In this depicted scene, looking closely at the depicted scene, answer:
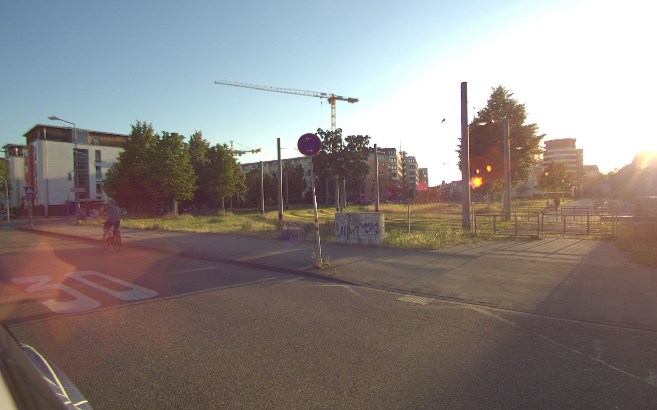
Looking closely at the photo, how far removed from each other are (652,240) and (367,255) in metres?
8.64

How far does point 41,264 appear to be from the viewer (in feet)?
29.6

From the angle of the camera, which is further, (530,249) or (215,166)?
(215,166)

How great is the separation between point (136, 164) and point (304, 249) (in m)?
36.3

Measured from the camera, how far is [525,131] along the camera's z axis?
2672 centimetres

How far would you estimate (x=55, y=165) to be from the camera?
189 ft

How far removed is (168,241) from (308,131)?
878 cm

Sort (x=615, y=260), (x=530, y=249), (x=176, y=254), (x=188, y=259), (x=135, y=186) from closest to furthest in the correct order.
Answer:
(x=615, y=260), (x=530, y=249), (x=188, y=259), (x=176, y=254), (x=135, y=186)

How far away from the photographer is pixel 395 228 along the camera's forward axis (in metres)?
11.4

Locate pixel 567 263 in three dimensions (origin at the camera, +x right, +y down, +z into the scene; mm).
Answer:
(5016, 1193, 7028)

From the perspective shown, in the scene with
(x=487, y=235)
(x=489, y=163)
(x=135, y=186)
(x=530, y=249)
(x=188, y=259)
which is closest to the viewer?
(x=530, y=249)

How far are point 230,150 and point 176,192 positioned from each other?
34.2 feet

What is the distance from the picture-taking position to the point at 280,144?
2672cm

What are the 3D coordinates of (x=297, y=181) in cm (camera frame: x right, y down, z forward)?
(-487, -420, 6475)

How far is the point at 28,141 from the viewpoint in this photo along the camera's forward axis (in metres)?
63.7

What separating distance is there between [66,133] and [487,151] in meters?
66.6

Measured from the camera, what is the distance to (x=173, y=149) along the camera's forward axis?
31995mm

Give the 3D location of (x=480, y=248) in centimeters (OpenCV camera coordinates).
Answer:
(431, 120, 938)

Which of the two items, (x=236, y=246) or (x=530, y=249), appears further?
(x=236, y=246)

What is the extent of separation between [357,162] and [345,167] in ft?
1.92

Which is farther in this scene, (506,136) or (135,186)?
(135,186)

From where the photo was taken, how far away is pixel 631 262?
6.88 m

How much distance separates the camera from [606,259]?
24.0 ft
